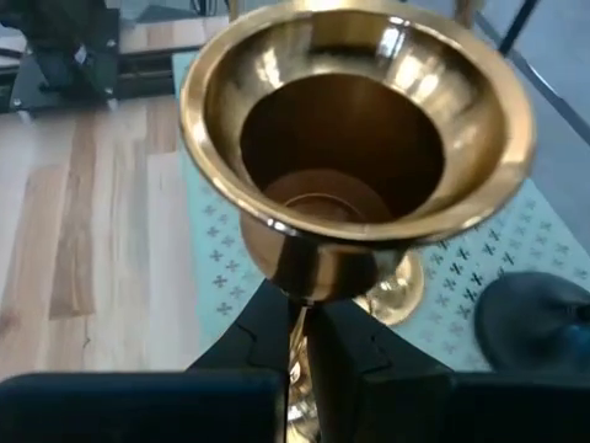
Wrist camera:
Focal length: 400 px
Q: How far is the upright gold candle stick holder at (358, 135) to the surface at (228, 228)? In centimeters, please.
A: 14.8
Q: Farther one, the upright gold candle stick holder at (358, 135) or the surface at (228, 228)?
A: surface at (228, 228)
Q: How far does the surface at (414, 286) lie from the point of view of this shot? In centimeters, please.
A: 21.0
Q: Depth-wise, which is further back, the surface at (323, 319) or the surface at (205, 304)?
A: surface at (205, 304)
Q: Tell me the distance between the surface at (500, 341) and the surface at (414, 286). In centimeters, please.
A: 4.4
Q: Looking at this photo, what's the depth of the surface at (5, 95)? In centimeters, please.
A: 44.9
